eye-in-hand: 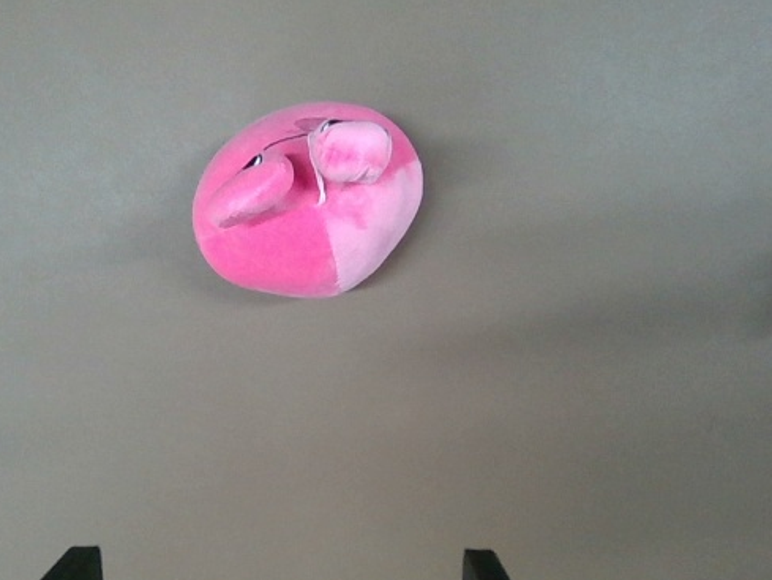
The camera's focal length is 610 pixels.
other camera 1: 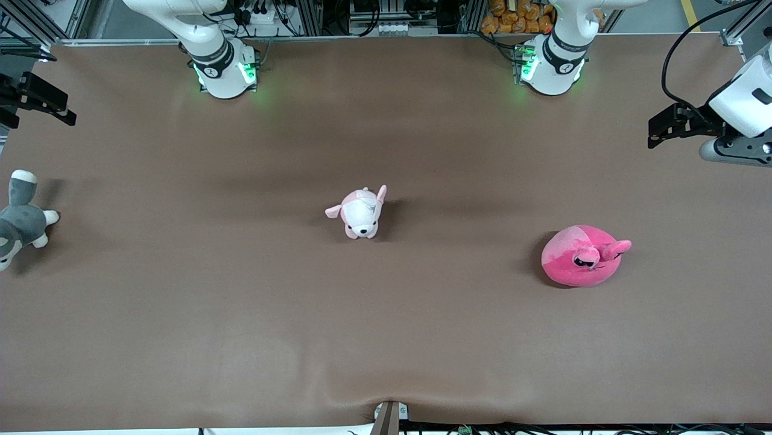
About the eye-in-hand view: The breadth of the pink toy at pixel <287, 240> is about 17 centimeters.
